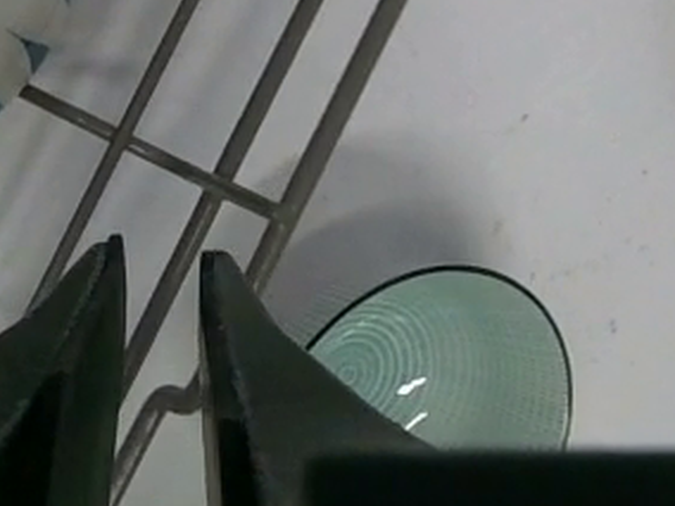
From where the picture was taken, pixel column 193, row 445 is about 31 cm away.
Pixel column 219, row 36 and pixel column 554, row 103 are 14 cm apart.
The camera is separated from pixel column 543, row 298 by 38 cm.
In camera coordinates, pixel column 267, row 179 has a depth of 30 cm.
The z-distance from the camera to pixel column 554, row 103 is 35 cm.
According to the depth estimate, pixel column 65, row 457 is 10 cm from the camera.
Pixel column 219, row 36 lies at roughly 28 cm from the camera.
